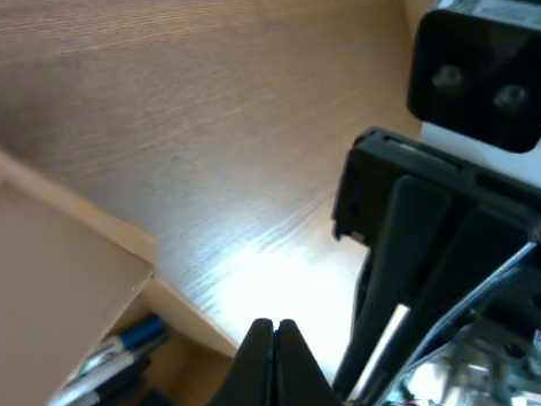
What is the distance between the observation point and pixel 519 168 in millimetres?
134

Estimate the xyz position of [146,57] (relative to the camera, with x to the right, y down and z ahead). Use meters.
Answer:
(-0.118, -0.138, 0.358)

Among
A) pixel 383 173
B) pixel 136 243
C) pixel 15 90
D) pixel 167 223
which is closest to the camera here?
pixel 383 173

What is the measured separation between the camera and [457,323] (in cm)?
14.3

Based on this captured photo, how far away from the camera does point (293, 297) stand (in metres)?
0.479

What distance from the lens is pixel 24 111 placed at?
0.288 meters

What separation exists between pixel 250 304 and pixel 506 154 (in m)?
0.341

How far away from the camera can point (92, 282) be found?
0.763ft

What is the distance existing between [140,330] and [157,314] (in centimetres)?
2.1

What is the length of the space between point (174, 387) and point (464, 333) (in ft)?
0.971

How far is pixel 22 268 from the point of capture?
0.778ft

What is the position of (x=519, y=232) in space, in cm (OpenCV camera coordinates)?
(7.9, 0.9, 11.5)

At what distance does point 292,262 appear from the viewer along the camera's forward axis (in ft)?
1.578

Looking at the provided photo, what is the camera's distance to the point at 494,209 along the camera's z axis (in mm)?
122

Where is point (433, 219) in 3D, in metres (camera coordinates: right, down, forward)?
(0.056, 0.006, 0.125)

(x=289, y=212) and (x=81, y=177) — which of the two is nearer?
(x=81, y=177)

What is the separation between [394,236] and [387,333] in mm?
32

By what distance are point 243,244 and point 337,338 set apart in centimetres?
22.5

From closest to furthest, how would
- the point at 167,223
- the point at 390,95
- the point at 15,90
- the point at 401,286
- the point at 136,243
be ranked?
the point at 401,286, the point at 136,243, the point at 15,90, the point at 167,223, the point at 390,95

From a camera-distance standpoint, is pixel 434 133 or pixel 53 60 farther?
pixel 53 60

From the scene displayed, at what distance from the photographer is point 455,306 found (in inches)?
4.29

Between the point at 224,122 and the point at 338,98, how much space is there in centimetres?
23.1
